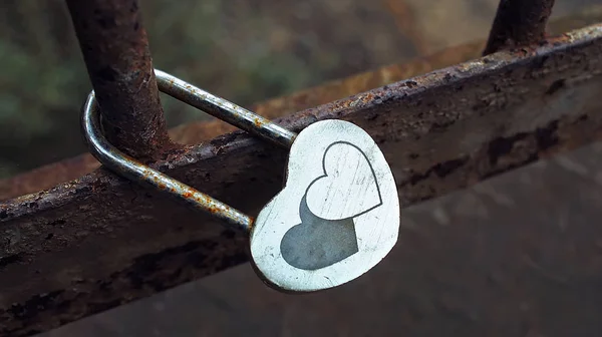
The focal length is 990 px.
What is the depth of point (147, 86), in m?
0.25
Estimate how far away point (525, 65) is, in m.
0.30
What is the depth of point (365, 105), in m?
0.28
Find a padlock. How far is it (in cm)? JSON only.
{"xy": [310, 199], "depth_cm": 26.4}
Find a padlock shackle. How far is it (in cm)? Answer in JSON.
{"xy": [149, 174], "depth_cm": 26.1}
